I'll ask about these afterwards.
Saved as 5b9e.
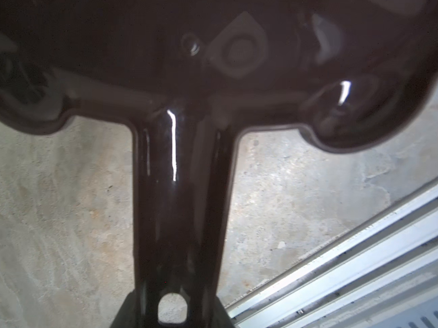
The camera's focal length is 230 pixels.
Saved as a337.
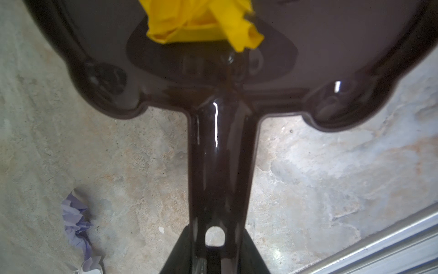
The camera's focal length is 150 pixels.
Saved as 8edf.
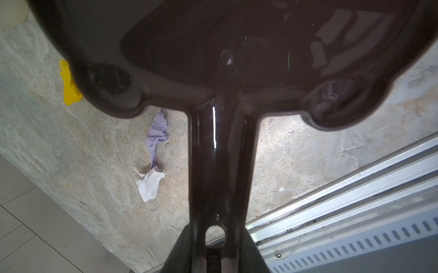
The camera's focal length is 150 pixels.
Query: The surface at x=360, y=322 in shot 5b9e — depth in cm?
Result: About 26.0 cm.
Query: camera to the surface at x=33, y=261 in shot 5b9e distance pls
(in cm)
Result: About 25.3 cm.
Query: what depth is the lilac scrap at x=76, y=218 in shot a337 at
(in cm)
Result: About 15.6 cm.
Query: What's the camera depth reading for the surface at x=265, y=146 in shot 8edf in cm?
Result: About 21.3 cm.
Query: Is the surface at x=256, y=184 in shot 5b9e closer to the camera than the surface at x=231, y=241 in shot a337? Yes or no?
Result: No.
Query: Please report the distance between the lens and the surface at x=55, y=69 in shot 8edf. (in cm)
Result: About 23.8 cm.
